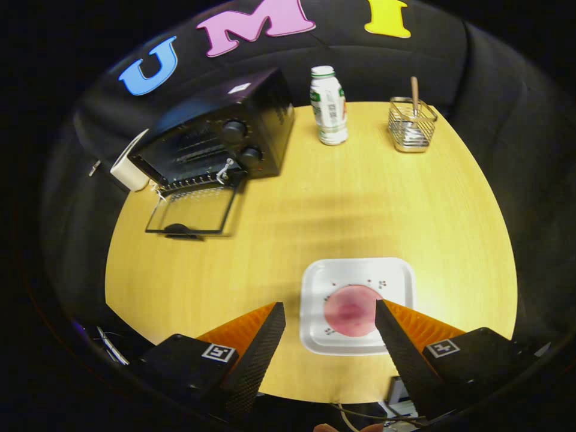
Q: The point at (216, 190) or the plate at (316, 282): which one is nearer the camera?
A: plate at (316, 282)
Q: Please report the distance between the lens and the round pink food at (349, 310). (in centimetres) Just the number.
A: 21.8
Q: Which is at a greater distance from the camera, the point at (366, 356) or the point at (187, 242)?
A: point at (187, 242)
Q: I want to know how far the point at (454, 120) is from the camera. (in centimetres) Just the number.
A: 52.4
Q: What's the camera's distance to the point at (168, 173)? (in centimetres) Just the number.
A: 45.9
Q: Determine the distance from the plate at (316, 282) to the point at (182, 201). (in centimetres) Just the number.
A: 40.5
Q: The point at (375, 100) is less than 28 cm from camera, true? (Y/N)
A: N
